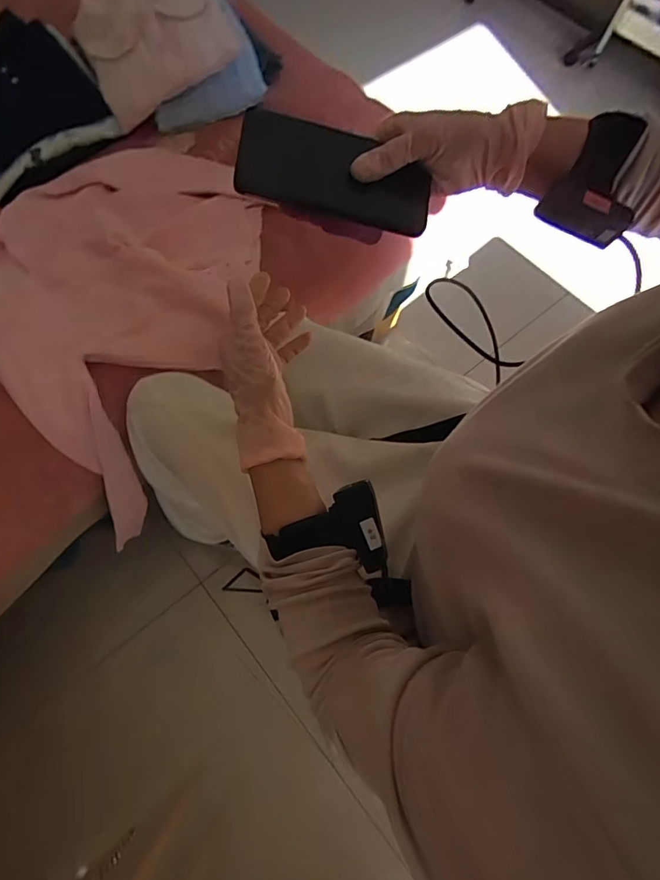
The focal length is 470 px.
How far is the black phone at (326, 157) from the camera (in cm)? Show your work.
Opposite edges: (238, 148), (429, 203)
Actual span across the view ≈ 16.3 cm
Span in pixels = √((429 - 238)² + (203 - 148)²) = 199 px
Distance = focal length · actual span / span in pixels = 470 · 16.3 / 199 = 38.5 cm
